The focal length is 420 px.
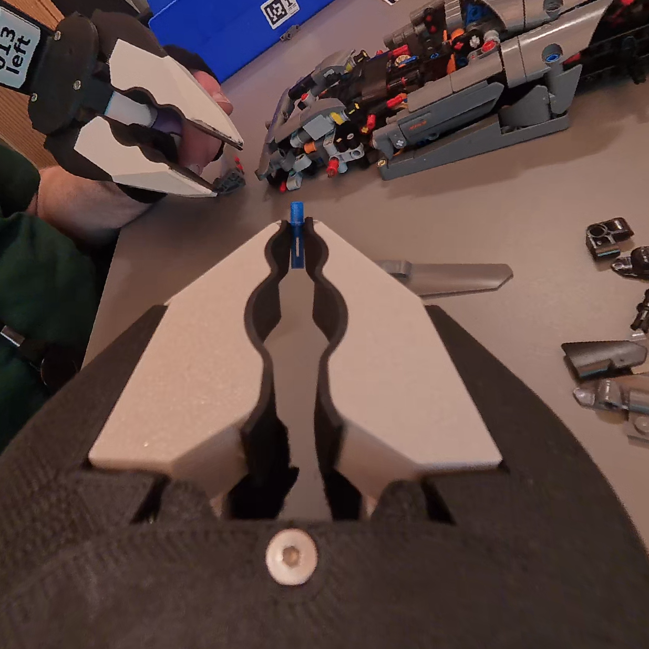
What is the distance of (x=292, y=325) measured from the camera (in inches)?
9.38

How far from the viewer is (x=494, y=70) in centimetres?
19.8

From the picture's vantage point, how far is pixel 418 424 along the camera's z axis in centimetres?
7.3

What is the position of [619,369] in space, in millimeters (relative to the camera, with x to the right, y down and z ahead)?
(100, 13, 155)

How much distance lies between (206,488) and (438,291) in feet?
0.512

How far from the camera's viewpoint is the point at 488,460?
0.228 ft

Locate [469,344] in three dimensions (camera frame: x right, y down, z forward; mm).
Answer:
(29, 3, 89)

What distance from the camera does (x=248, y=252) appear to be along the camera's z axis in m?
0.110

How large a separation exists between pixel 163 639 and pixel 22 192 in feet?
1.537

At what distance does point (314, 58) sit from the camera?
1.347 ft

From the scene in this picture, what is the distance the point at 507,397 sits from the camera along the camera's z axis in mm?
79

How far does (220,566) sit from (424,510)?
0.091 ft

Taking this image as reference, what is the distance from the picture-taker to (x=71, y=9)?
1.002m

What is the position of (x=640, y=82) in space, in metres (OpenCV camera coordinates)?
(0.147, -0.114, 0.194)

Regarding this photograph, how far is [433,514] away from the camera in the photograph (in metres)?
0.065
